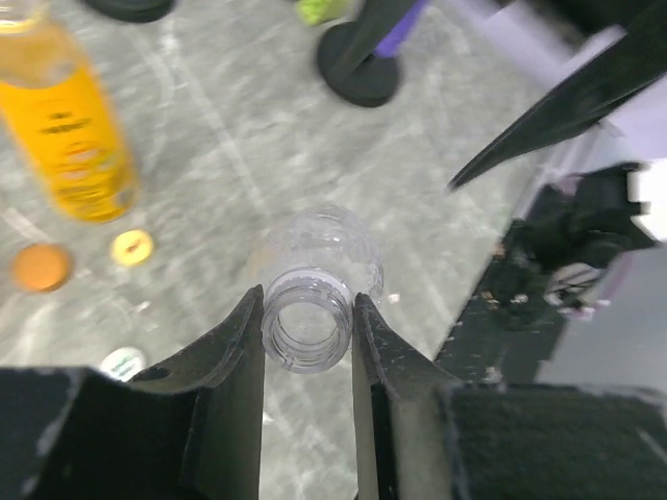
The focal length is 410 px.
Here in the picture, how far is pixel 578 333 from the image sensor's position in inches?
19.75

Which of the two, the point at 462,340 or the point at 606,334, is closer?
the point at 462,340

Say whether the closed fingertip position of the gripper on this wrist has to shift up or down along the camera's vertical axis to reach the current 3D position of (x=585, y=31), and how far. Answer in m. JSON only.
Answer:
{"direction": "up", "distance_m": 0.112}

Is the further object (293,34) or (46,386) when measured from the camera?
(293,34)

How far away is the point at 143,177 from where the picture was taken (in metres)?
0.383

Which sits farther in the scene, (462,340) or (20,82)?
(462,340)

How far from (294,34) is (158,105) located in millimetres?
191

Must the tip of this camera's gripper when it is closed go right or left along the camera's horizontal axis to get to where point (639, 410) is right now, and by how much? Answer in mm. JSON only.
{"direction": "right", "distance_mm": 30}

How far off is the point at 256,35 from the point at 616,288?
564 mm

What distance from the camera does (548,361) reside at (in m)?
0.475

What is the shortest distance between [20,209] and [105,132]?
14.7 cm

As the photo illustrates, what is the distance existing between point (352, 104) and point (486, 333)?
0.309 m

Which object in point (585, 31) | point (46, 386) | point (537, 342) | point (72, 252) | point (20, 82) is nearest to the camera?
point (46, 386)

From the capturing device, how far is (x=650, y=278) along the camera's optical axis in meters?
0.576

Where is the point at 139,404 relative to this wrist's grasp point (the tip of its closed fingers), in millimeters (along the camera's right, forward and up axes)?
(-10, -116, 5)

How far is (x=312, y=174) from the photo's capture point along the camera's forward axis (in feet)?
1.455

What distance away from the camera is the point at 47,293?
33.1 cm

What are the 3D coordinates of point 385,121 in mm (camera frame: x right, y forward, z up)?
(65, 497, 160)

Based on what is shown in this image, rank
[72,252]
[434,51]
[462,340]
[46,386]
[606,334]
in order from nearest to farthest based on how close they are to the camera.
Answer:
1. [46,386]
2. [72,252]
3. [462,340]
4. [606,334]
5. [434,51]

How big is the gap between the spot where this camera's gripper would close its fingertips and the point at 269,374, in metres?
0.073

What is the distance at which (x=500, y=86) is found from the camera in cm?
58.8

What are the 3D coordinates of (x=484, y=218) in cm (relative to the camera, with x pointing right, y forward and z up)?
(18.9, 50.7, 4.3)

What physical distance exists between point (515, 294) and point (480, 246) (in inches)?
2.70

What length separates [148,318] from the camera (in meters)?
0.351

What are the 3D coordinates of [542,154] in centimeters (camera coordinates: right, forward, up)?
(30.0, 57.8, 14.0)

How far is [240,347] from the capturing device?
0.294 ft

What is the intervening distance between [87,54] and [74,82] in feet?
0.753
